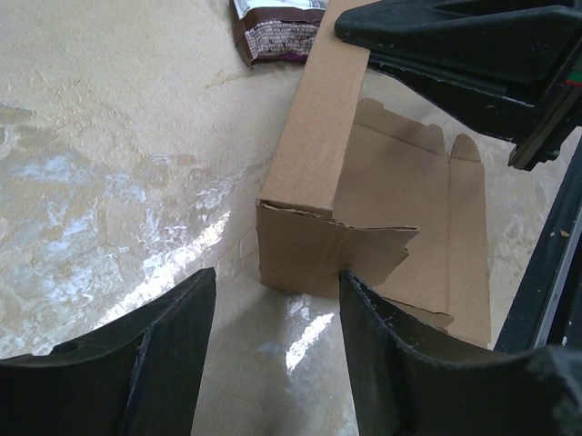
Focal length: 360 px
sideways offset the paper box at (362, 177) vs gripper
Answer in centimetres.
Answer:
5.0 centimeters to the right
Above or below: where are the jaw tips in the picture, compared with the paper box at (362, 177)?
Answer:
below
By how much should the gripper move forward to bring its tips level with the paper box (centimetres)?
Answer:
8.7 centimeters
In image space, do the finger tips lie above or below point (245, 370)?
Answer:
above
